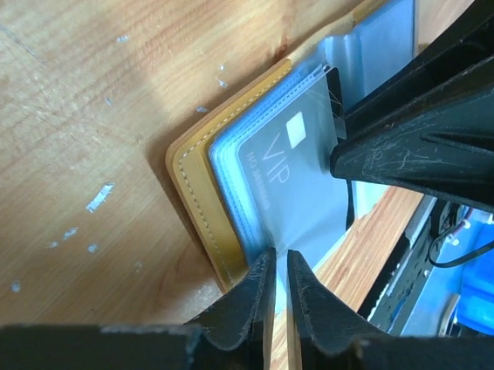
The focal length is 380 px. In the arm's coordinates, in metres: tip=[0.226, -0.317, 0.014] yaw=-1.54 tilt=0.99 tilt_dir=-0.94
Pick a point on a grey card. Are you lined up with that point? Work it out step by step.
Grey card: at (300, 196)
Going straight down, the gripper lands at: (260, 249)
Gap right in the picture ≈ 0.011 m
Gap up in the picture ≈ 0.023 m
Picture right, in the arm's axes = (cos(yaw), sin(yaw)) = (cos(-1.54), sin(-1.54)) = (0.031, -1.000)
Picture up, in the arm's axes = (-sin(yaw), cos(yaw)) = (1.000, 0.031)
Move = gap right * picture right + gap up * picture up = 0.011 * (0.031, -1.000) + 0.023 * (1.000, 0.031) = (0.023, -0.010) m
Goal = tip + move = (0.226, -0.317) + (0.023, -0.010) = (0.249, -0.327) m
Distance to move = sqrt(0.023^2 + (-0.010)^2) = 0.025 m
Lined up (within 0.02 m)? 0.025 >= 0.02, so no
